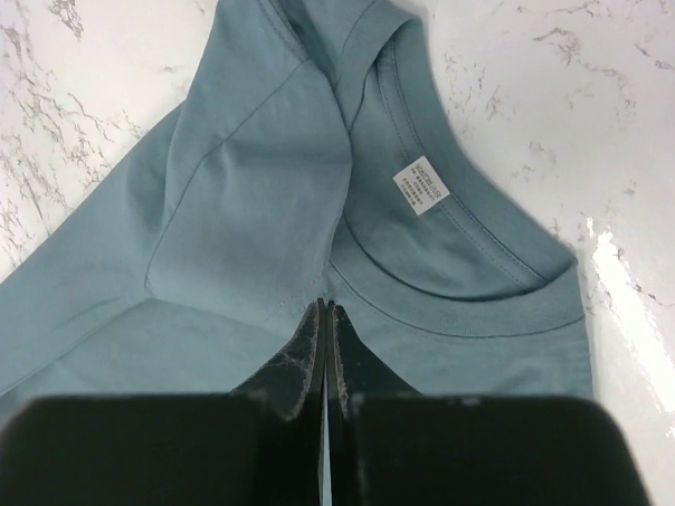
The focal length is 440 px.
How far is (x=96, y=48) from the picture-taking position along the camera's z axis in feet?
1.147

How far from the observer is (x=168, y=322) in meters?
0.365

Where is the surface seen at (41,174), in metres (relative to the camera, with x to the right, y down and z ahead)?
(-0.285, -0.075, 0.413)

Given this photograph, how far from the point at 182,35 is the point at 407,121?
0.184 meters

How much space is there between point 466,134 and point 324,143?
3.23 inches

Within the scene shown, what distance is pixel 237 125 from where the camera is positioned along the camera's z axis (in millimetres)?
283

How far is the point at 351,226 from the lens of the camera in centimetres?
26.7

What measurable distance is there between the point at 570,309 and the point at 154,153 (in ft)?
0.947

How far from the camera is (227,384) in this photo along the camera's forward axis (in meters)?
0.345

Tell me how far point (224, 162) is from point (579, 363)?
0.234 m

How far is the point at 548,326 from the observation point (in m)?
0.223

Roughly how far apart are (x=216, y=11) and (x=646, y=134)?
25.2cm

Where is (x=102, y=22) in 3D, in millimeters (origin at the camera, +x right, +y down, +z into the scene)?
(-187, -184, 342)

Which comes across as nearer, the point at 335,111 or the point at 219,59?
the point at 335,111

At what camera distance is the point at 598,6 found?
19.8 centimetres

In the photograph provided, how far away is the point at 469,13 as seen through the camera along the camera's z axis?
0.729 feet

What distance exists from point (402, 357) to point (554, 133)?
0.150 m

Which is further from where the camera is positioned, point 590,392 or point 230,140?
point 230,140

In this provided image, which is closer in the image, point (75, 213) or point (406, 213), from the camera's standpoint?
point (406, 213)

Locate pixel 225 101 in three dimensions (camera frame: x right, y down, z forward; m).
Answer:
(-0.073, -0.099, 0.284)

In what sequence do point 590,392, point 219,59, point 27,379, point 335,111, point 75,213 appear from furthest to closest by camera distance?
point 27,379
point 75,213
point 219,59
point 335,111
point 590,392

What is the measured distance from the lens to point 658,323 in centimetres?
20.8

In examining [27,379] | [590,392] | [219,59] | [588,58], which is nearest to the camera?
[588,58]
